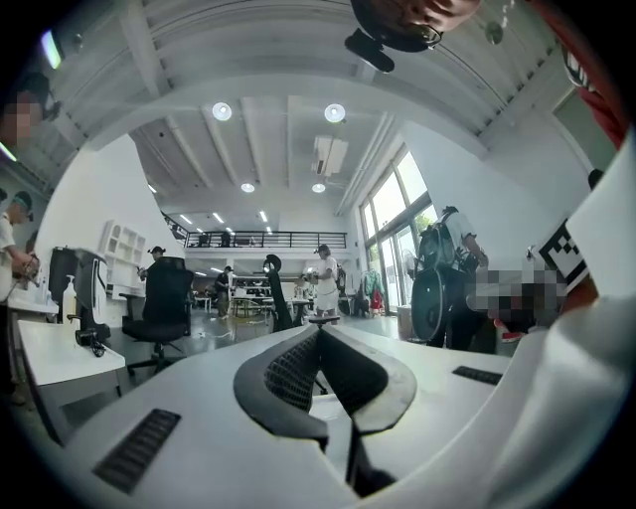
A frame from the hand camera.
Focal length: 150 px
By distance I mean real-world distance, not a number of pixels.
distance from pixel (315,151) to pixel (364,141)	179 centimetres
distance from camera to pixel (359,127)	405 centimetres
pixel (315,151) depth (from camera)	464 centimetres
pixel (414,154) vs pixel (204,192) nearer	pixel (414,154)
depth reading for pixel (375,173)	475 centimetres
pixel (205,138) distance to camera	418 centimetres
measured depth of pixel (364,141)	451 centimetres
